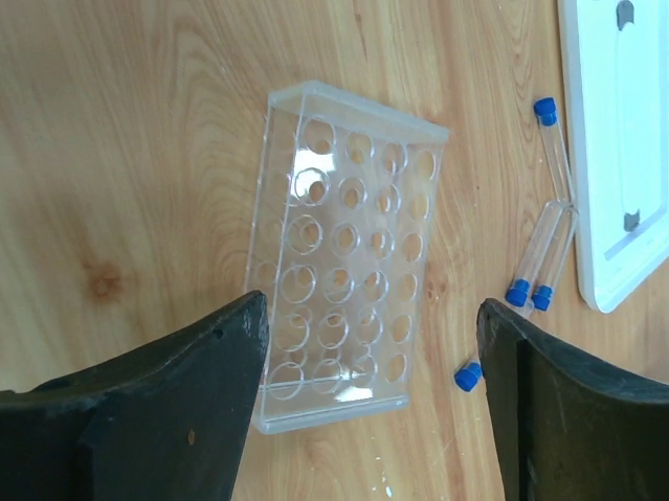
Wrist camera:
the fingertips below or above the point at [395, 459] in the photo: above
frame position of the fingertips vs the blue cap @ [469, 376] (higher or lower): higher
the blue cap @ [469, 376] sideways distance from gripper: right by 5.7 centimetres
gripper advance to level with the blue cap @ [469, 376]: 4.0 centimetres
